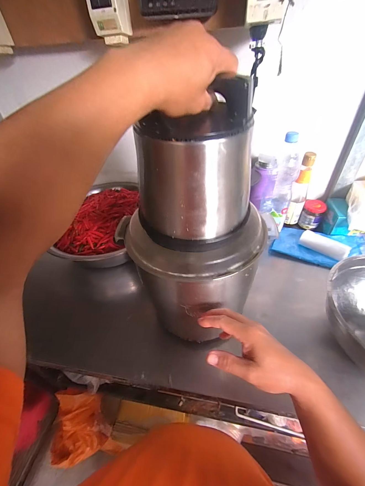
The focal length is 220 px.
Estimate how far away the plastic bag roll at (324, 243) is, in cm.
67.9
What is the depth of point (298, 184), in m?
0.702
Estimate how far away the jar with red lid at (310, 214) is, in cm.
77.0
